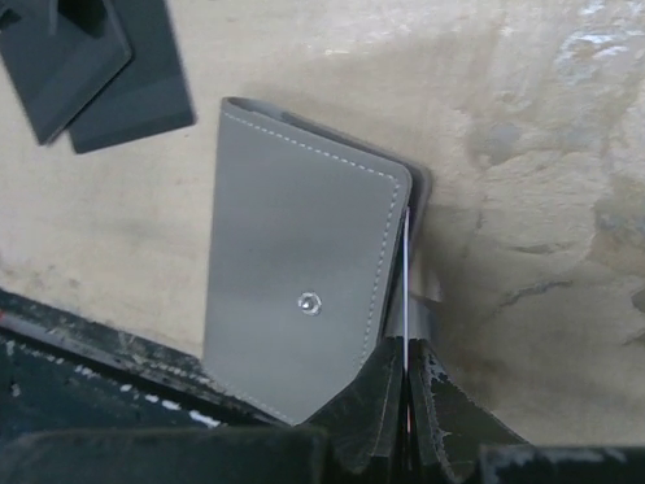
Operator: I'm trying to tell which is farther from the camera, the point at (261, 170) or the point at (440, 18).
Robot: The point at (261, 170)
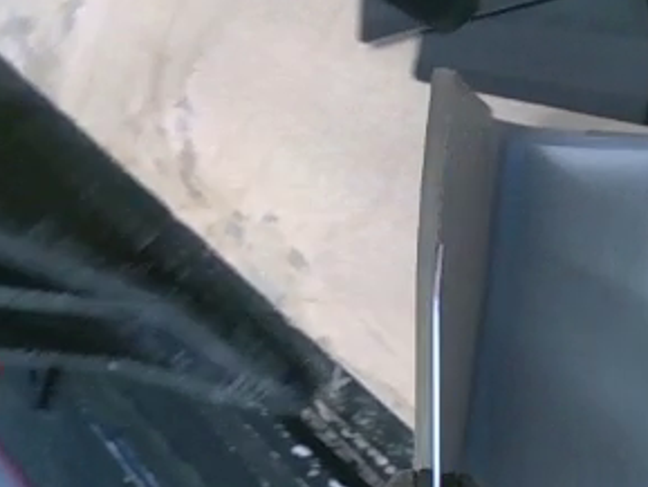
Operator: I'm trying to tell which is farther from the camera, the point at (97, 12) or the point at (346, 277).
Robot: The point at (97, 12)
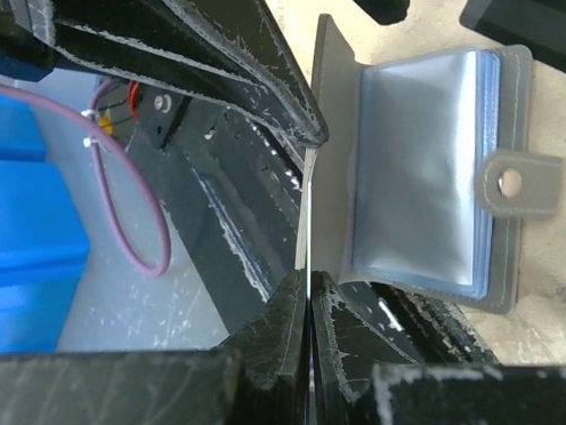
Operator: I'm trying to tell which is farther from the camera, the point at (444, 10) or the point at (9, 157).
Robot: The point at (9, 157)
